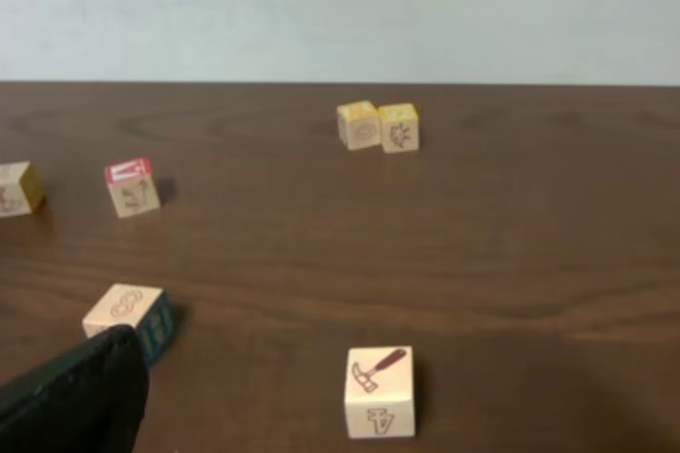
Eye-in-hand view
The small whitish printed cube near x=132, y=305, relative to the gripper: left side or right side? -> left
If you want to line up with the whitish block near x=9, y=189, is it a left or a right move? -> left
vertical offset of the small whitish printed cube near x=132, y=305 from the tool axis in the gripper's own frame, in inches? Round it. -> 5 down
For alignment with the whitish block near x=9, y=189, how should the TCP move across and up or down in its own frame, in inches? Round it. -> 12 left, 5 down
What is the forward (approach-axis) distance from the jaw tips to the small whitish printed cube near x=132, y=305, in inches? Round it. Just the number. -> 7
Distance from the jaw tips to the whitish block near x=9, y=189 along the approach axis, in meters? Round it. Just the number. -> 0.29
